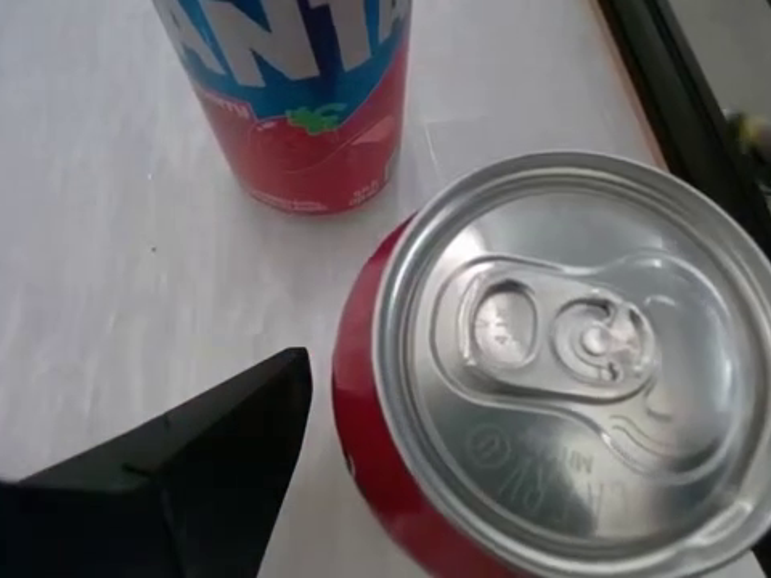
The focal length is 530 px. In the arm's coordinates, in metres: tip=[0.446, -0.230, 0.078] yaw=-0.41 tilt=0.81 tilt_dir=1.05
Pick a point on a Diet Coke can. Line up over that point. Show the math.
Diet Coke can: at (574, 371)
Spot straight below the gripper: (490, 377)
Offset right in the image ≈ 0.000 m
Offset up in the image ≈ -0.012 m
Image right, in the arm's axes = (cos(yaw), sin(yaw)) = (cos(-0.41), sin(-0.41)) = (0.917, -0.399)
Image up, in the arm's axes = (-sin(yaw), cos(yaw)) = (0.399, 0.917)
Move = offset right · image right + offset up · image up = 0.000 · (0.917, -0.399) + (-0.012) · (0.399, 0.917) = (-0.005, -0.011) m
Target = tip + move = (0.446, -0.230) + (-0.005, -0.011) = (0.441, -0.241) m
Distance to move = √((-0.005)² + (-0.011)²) = 0.012 m
Lined up to begin with (within 0.02 m)? 0.012 < 0.02, so yes
